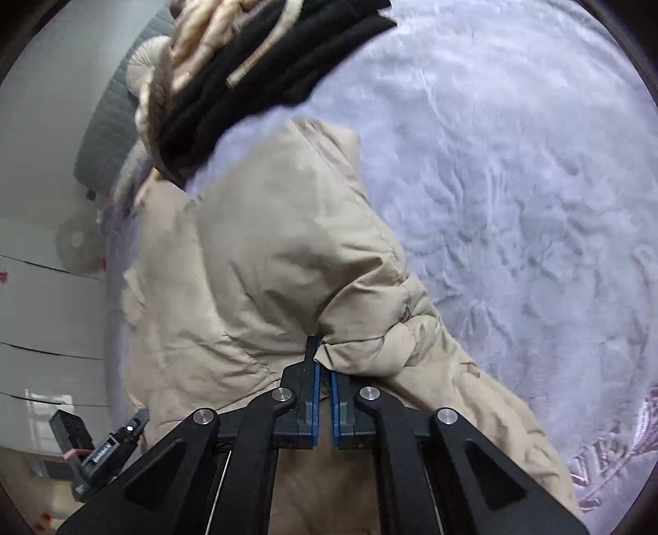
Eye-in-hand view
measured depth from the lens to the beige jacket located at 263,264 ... 4.6 in
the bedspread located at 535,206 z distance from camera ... 3.3 in
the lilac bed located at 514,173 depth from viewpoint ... 3.6 in
